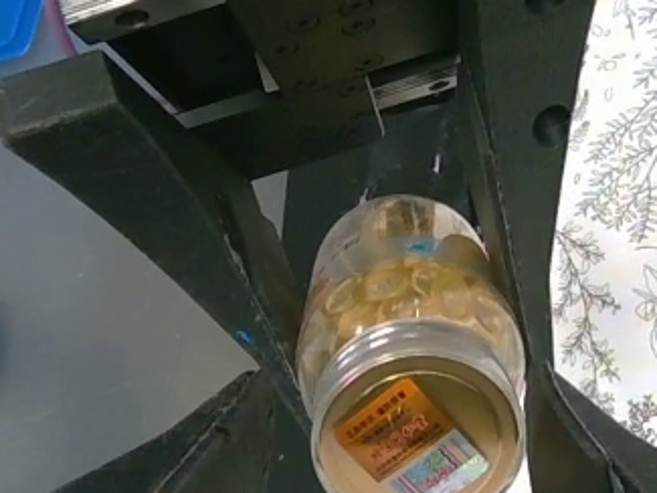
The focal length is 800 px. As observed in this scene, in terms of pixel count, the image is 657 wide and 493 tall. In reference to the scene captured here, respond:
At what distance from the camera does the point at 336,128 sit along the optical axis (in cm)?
19.9

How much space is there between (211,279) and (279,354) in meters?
0.025

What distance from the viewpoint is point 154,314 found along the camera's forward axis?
515mm

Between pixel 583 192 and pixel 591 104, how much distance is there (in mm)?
49

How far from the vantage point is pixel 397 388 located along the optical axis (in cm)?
14.0

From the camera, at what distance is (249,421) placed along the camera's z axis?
12.6 cm

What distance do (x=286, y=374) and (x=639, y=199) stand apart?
9.59 inches

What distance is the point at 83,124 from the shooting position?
0.131m

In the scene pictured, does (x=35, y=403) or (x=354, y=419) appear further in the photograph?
(x=35, y=403)

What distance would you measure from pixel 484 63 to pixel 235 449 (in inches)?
3.04

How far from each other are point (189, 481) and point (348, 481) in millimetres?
59

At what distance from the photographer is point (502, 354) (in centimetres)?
15.7

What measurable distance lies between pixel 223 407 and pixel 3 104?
59mm

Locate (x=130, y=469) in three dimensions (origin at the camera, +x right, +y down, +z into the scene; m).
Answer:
(-0.024, 0.027, 0.097)

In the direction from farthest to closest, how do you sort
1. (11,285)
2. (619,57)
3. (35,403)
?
(11,285) → (35,403) → (619,57)

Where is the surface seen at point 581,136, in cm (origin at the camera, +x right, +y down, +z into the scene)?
(12.7, -5.5, 39.2)

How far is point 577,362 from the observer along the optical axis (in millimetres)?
353

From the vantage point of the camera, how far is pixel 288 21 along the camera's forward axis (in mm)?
143

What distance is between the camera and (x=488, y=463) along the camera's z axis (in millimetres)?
143

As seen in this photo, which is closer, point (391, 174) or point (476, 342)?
point (476, 342)

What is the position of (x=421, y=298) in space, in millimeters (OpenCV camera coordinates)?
(19, 11, 161)

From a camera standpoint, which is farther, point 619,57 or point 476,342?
point 619,57

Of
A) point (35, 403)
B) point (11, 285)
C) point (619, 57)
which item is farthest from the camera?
point (11, 285)
